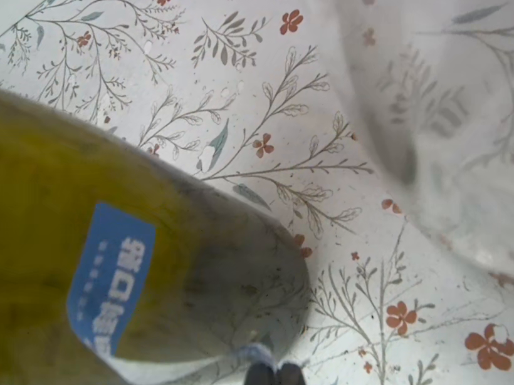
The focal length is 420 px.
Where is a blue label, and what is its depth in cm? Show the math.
Position in the image: (115, 259)
Opposite edges: (76, 271), (141, 291)
Size in pixels = √((141 - 76)² + (291 - 271)²) = 68 px
True size ≈ 1.7 cm
Depth = focal length × true size / size in pixels = 420 × 1.7 / 68 = 10.5 cm
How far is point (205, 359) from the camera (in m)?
0.14
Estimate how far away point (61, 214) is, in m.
0.09
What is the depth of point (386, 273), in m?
0.20
